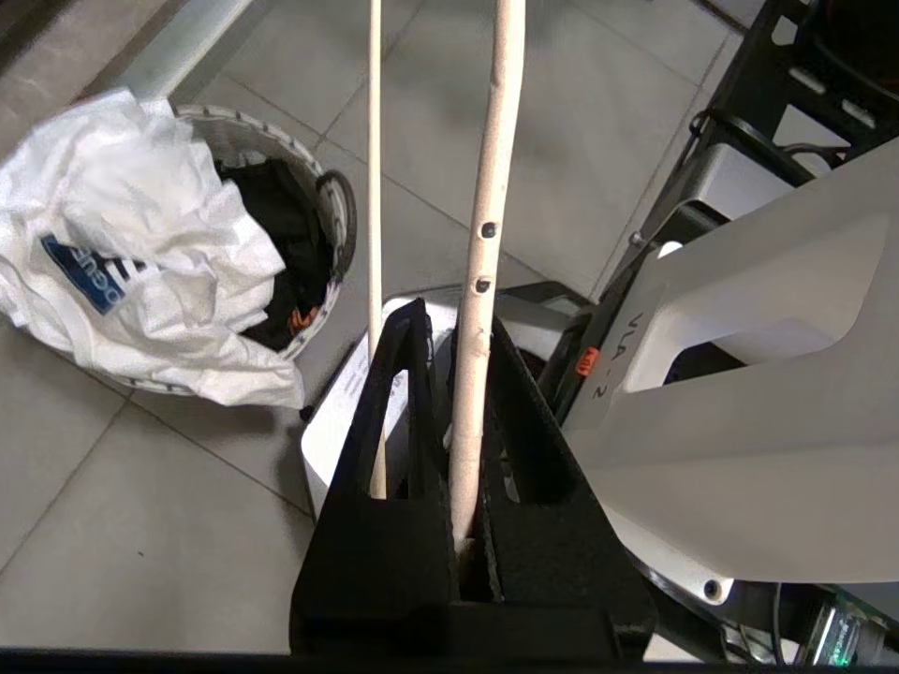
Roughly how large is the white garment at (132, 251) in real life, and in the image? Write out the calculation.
Real span ~ 44.2 cm
Edges: (18, 148), (302, 403)
Span in the image = sqrt((302 - 18)**2 + (403 - 148)**2) = 382 px
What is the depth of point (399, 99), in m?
1.248
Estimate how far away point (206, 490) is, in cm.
104.1
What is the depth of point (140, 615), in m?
0.989
